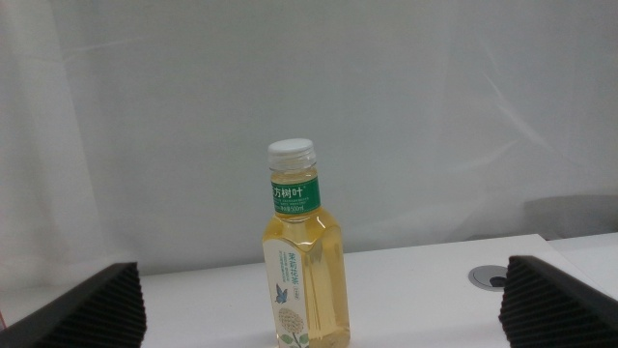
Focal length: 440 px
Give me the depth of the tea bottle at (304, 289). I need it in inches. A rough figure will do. 14 inches.
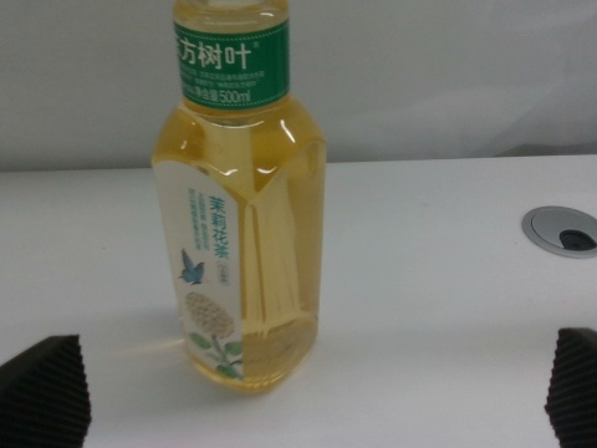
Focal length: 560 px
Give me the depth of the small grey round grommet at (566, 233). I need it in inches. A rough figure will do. 15 inches.
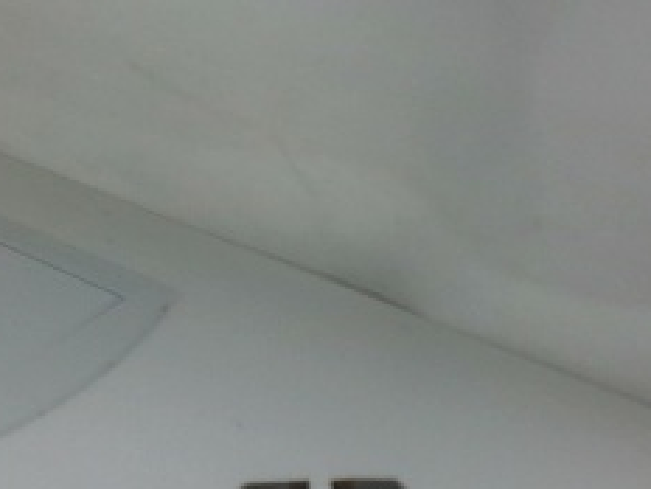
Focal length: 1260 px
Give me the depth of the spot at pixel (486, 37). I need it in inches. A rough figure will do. 15 inches.
